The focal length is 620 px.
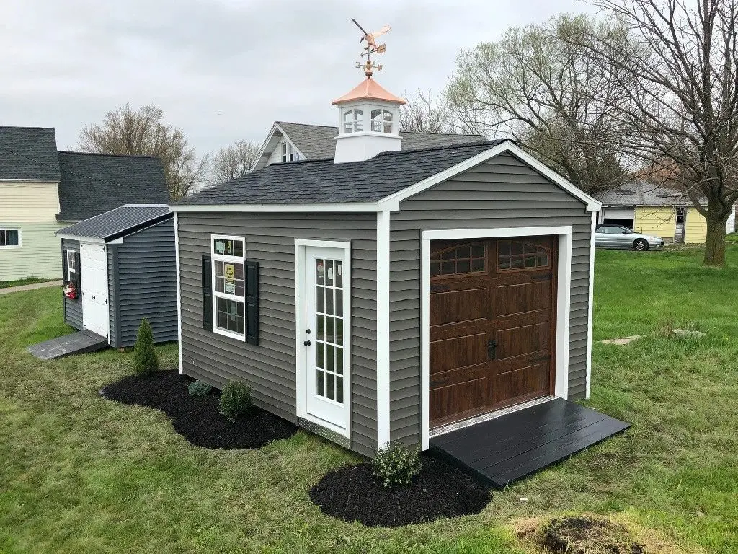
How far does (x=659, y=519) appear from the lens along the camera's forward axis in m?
4.89

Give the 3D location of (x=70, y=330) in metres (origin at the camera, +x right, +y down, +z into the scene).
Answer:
(-6.27, 1.13, 13.02)

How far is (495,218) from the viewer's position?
6.70 meters

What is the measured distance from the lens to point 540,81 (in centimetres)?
2603

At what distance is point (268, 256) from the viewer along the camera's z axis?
24.1ft

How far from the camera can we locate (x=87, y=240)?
1168 centimetres

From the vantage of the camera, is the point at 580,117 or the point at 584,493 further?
the point at 580,117

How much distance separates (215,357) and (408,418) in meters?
3.51

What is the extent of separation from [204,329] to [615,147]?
48.5 ft

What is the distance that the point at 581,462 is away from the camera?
6109 mm

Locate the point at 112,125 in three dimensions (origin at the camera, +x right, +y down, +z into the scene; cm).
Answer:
(-1718, -1017, 4150)

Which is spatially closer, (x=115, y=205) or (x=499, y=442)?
(x=499, y=442)

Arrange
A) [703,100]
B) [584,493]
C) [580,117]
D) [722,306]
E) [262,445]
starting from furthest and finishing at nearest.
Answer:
[580,117] → [703,100] → [722,306] → [262,445] → [584,493]

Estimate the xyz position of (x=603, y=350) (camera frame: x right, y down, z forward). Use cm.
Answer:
(390, 123, 1030)

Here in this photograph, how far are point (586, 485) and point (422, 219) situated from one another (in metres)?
2.87

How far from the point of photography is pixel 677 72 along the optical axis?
682 inches

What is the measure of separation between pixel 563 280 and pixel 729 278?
1260cm

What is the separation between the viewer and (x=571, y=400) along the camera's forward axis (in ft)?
25.4

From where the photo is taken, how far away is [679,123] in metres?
19.2

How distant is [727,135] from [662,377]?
447 inches

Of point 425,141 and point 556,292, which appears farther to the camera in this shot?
point 425,141

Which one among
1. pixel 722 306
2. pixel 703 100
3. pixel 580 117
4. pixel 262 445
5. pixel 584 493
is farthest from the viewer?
pixel 580 117

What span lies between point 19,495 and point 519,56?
2523 centimetres
